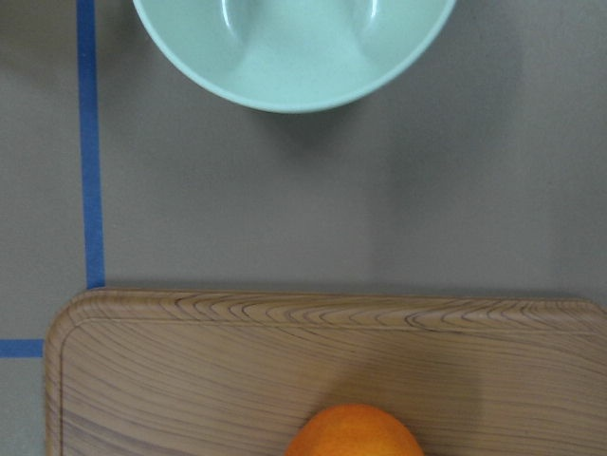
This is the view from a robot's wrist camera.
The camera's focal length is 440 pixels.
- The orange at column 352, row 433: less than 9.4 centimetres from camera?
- Nope
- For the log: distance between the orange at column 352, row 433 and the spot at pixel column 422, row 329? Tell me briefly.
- They're about 5.3 centimetres apart.
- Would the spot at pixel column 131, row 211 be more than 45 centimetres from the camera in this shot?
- Nope
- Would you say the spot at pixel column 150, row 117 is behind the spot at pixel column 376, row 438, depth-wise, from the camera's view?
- Yep
